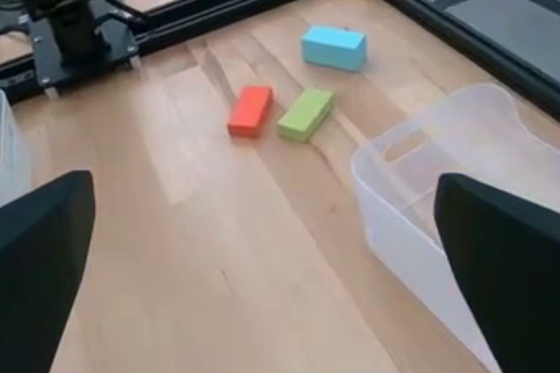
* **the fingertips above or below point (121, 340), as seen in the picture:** above
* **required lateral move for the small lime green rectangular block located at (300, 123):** right
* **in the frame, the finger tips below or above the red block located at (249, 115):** below
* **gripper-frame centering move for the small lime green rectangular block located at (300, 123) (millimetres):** right 73 and down 126
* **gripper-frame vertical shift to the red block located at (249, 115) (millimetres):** down 127
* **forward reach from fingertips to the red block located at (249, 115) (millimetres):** 381
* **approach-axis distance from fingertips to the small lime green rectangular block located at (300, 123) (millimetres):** 359
